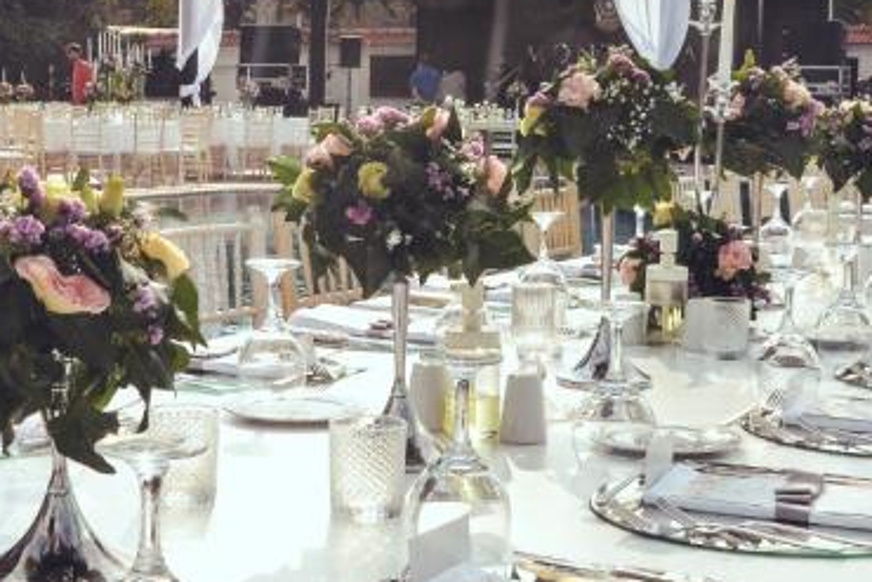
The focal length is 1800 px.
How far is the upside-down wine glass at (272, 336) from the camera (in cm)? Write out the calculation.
Edges: (274, 256), (274, 386)
Real span ≈ 19.1 cm
Span in the image = 386 − 256 = 130 px
Depth = focal length × real span ÷ span in the image = 1800 × 19.1 ÷ 130 = 264.5 cm
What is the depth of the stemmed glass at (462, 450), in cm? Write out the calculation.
Edges: (474, 333), (474, 560)
Real span ≈ 21.6 cm
Span in the image = 560 − 333 = 227 px
Depth = focal length × real span ÷ span in the image = 1800 × 21.6 ÷ 227 = 171.3 cm
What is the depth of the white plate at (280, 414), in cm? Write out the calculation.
Edges: (224, 409), (354, 412)
Real span ≈ 18.6 cm
Span in the image = √((354 − 224)² + (412 − 409)²) = 130 px
Depth = focal length × real span ÷ span in the image = 1800 × 18.6 ÷ 130 = 257.5 cm
